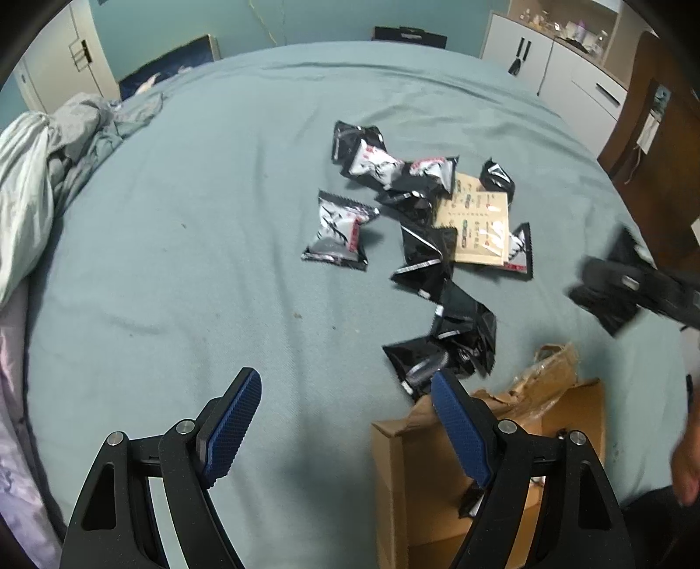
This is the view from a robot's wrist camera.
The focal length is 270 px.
| the bed at 197,263 camera distance | 233 mm |
| the surface at 160,137 depth value | 335 mm |
| the tan pouch at 477,228 depth value | 226 mm |
| nearest pick (the box at 403,482, the surface at 457,370) | the box at 403,482 |
